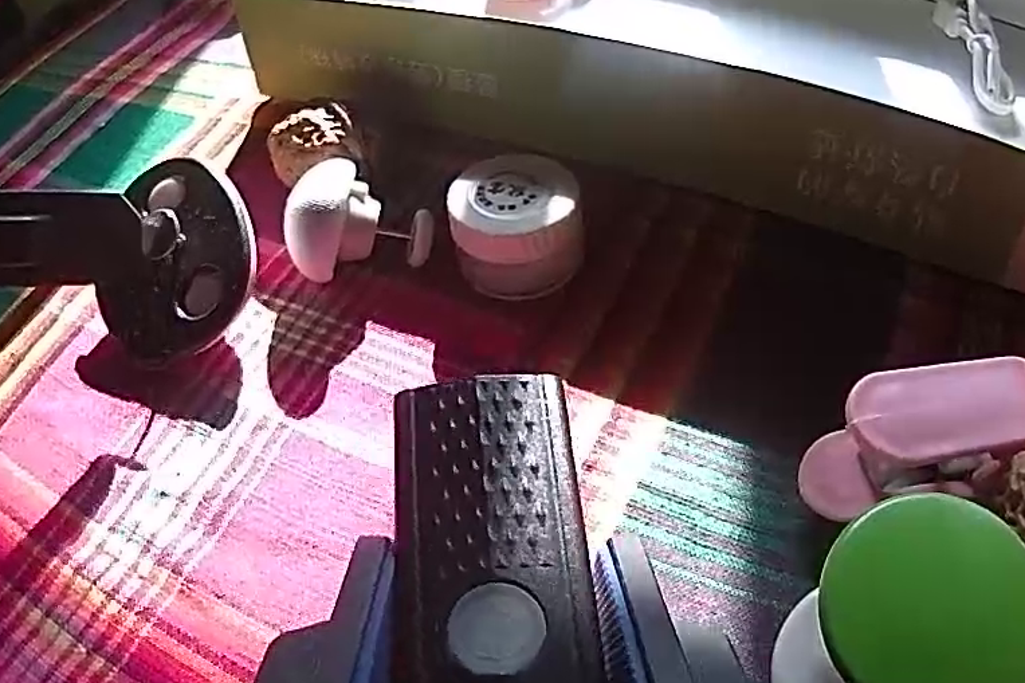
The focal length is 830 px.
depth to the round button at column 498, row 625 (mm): 102
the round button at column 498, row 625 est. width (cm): 1.3
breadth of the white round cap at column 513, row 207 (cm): 2.6
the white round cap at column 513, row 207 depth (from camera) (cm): 16.2
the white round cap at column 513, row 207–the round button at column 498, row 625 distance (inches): 3.4
